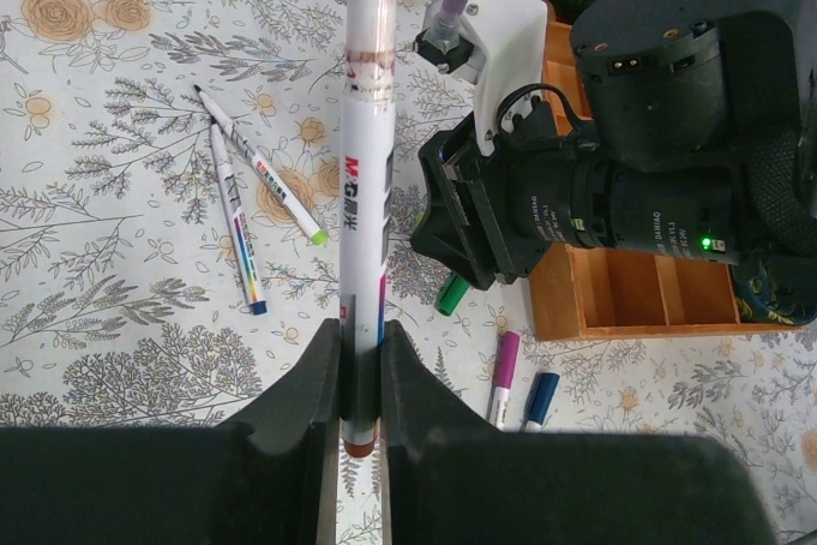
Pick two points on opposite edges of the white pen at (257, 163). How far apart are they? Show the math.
Physical size ≈ 13.5 cm
Edges: (195, 86), (323, 243)
Size in the image = sqrt((323 - 195)^2 + (243 - 86)^2) = 203 px
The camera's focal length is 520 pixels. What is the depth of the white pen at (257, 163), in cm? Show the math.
Depth = focal length * physical size / size in the image = 520 * 13.5 / 203 = 34.6 cm
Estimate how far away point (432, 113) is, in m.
0.416
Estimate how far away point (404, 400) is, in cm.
8.7
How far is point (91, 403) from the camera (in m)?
0.285
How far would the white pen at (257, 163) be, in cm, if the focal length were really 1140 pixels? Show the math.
Depth = focal length * physical size / size in the image = 1140 * 13.5 / 203 = 75.8 cm
